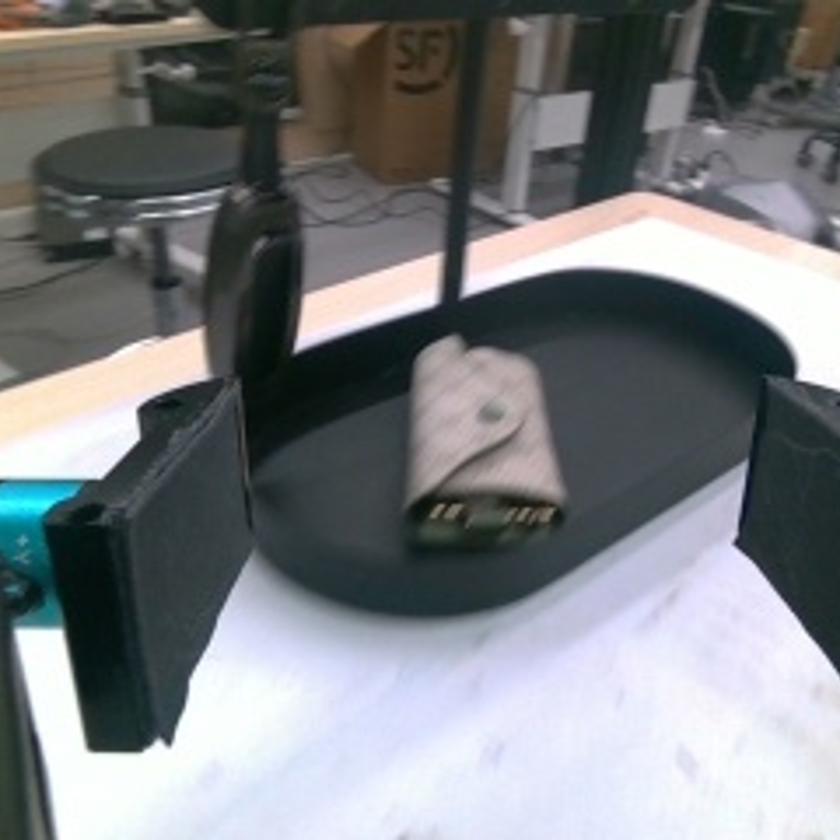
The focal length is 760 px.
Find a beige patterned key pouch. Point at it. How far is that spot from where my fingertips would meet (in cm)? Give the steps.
Where the fingertips would meet: pixel (495, 470), depth ≈ 11.4 cm
Beige patterned key pouch: pixel (484, 488), depth ≈ 28.5 cm
Ahead = object depth − fingertip depth = 28.5 − 11.4 = 17.1 cm
Right of the fingertips ≈ 1.0 cm
Down from the fingertips ≈ 1.8 cm
Total distance = √(ahead² + right² + down²) = √(17.1² + 1.0² + 1.8²) = 17.2 cm
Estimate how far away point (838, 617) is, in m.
0.086
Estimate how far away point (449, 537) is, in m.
0.291
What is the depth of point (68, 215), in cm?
98.7
